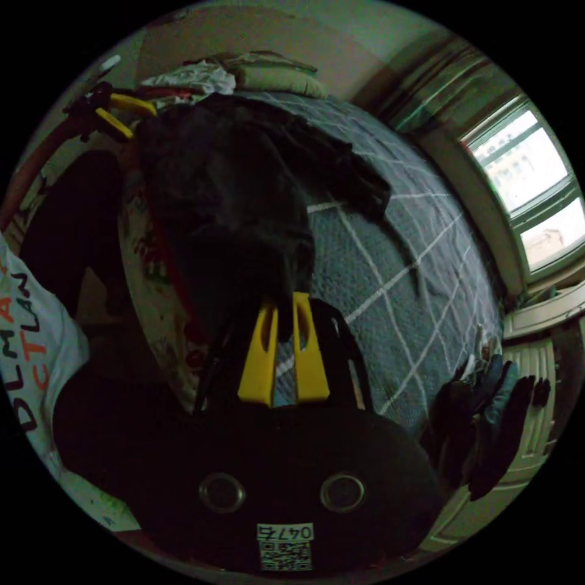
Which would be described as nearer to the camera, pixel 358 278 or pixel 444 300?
pixel 358 278

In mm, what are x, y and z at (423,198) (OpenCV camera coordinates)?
(534, -405, 526)

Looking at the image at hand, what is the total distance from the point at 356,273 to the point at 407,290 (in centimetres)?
15.1

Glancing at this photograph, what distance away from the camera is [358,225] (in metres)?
0.31

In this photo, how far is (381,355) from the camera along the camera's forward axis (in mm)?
264

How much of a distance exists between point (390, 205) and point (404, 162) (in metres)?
0.55

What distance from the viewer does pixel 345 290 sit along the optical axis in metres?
0.26

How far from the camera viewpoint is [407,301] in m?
0.32

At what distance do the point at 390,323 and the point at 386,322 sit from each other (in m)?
0.01

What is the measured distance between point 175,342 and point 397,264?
41.3 cm

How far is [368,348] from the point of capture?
0.26m

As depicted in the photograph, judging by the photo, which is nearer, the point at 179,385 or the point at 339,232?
the point at 179,385

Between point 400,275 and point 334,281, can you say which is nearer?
point 334,281

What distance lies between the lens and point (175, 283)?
0.573ft

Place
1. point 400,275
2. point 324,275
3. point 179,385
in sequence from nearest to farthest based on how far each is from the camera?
point 179,385 < point 324,275 < point 400,275

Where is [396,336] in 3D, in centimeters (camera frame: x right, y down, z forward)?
(19.3, 7.6, 28.7)

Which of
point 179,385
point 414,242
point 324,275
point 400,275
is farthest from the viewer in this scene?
point 414,242

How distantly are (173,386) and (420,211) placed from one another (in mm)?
780

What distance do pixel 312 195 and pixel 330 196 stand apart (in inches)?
1.65

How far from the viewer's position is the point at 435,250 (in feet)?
1.47

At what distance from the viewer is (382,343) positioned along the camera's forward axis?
26.9cm

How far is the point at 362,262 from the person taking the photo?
0.943ft

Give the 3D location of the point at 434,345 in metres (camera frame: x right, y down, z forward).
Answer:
(0.353, 0.125, 0.337)
